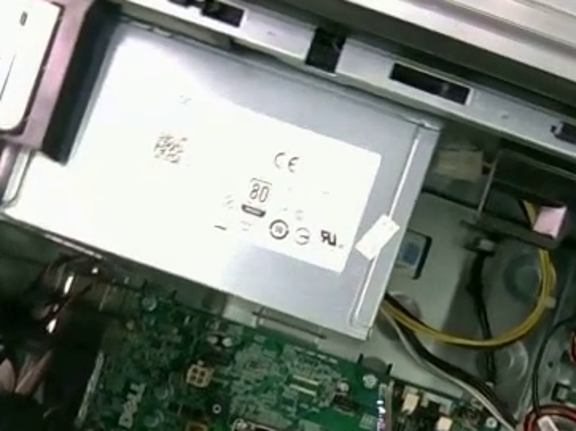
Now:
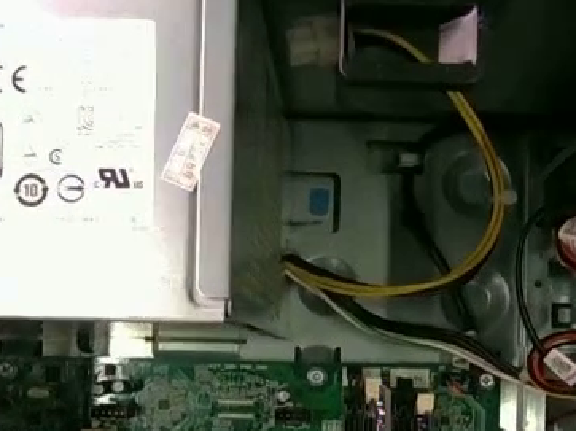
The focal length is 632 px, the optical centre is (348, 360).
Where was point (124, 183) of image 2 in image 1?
[333, 243]
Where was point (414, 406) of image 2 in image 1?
[434, 424]
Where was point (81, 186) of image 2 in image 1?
[308, 237]
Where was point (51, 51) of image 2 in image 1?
[316, 154]
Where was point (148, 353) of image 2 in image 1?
[252, 324]
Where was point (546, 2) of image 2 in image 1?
out of view
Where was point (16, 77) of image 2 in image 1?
[291, 162]
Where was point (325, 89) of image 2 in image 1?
[445, 181]
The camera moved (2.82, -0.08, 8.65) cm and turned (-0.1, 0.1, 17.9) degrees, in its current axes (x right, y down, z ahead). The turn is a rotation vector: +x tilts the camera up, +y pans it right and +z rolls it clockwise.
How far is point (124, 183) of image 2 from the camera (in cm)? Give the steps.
Same point in image 1: (333, 243)
Lens distortion: small
Without the rotation = (333, 243) rotated by (0.1, -0.1, -17.9) degrees = (296, 252)
Disparity in x = 296 - 124 = 172 px
Pixels from centre = 296 - 348 = -52 px
Depth = (focal length * move right - pixels from centre * move ahead) / disparity = (632 * 2.82 - (-52) * 8.65) / 172 = (1782.24 - (-449.8)) / 172 = 2232.04 / 172 = 13.0 cm
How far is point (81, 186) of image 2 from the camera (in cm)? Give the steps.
Same point in image 1: (308, 237)
Lens distortion: small
Without the rotation = (308, 237) rotated by (0.1, -0.1, -17.9) degrees = (271, 254)
Disparity in x = 271 - 81 = 190 px
Pixels from centre = 271 - 348 = -77 px
Depth = (focal length * move right - pixels from centre * move ahead) / disparity = (632 * 2.82 - (-77) * 8.65) / 190 = (1782.24 - (-666.05)) / 190 = 2448.29 / 190 = 12.9 cm
